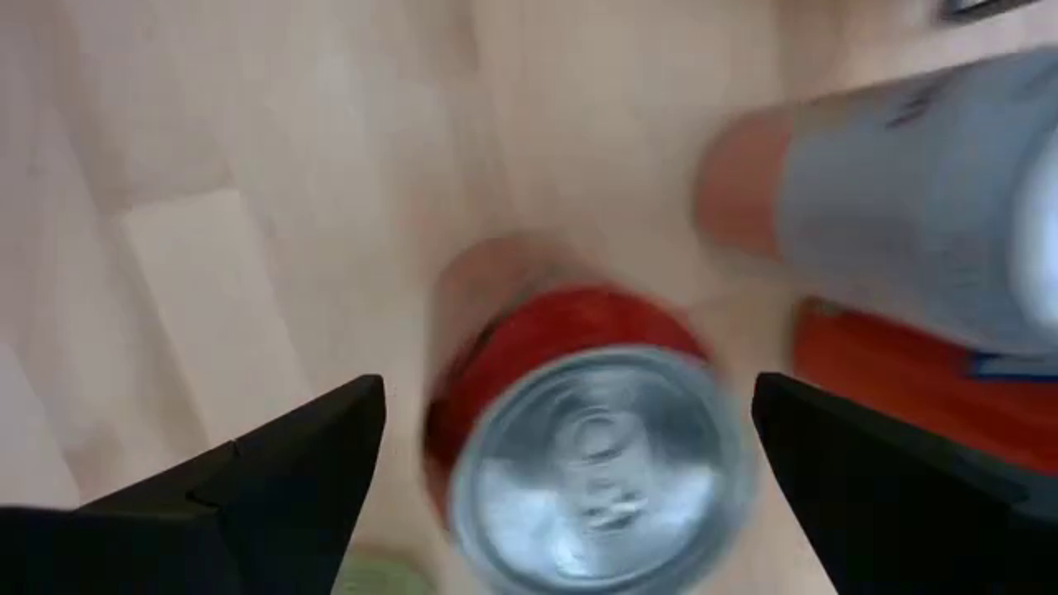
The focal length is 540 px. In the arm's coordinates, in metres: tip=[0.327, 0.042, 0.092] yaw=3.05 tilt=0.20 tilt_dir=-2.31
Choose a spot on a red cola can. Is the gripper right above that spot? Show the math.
Red cola can: at (589, 460)
Where the gripper would land: (576, 391)
Gap right in the image ≈ -0.004 m
Gap up in the image ≈ -0.001 m
Image right, in the arm's axes = (cos(yaw), sin(yaw)) = (cos(3.05), sin(3.05)) = (-0.996, 0.091)
Image up, in the arm's axes = (-sin(yaw), cos(yaw)) = (-0.091, -0.996)
Move = gap right × image right + gap up × image up = -0.004 × (-0.996, 0.091) + (-0.001) × (-0.091, -0.996) = (0.004, 0.001) m
New position = tip + move = (0.327, 0.042) + (0.004, 0.001) = (0.331, 0.043) m
Length of the move = √(0.004² + 0.001²) = 0.004 m
Lined up (within 0.02 m)? 0.004 < 0.02, so yes
